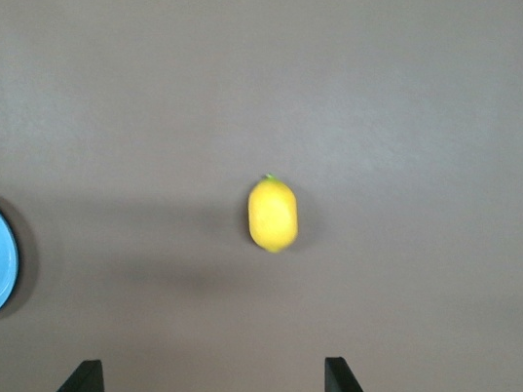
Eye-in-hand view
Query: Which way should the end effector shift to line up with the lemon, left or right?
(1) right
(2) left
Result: 1
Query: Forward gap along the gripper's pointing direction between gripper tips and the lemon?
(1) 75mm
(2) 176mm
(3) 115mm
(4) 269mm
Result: 4
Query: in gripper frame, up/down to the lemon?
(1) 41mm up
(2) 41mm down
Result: 1
